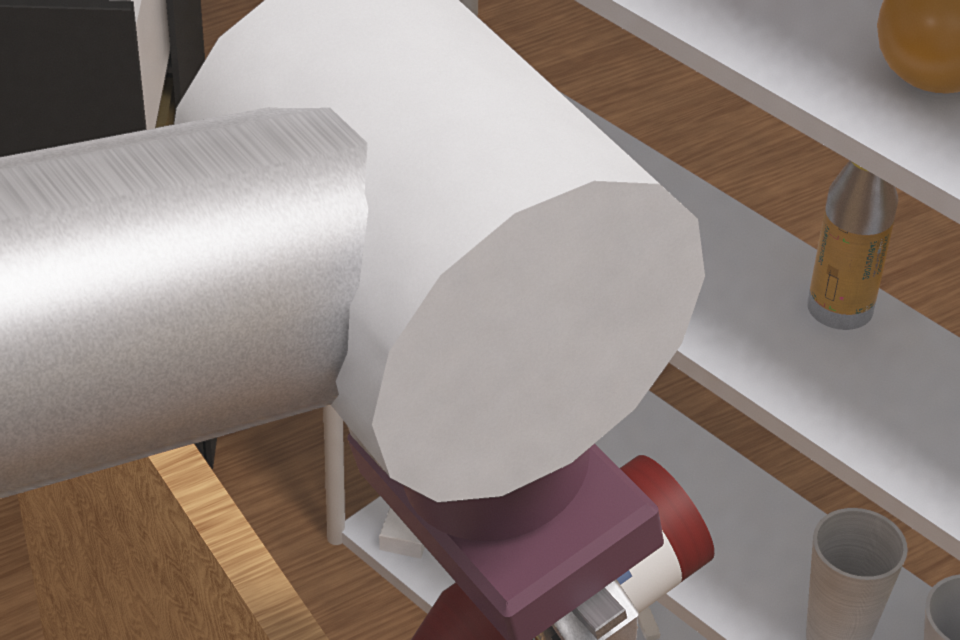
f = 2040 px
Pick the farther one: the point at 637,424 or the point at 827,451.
the point at 637,424
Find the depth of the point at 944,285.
2.30 m
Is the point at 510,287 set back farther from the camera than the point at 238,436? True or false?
false
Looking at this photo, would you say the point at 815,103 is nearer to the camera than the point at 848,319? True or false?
true
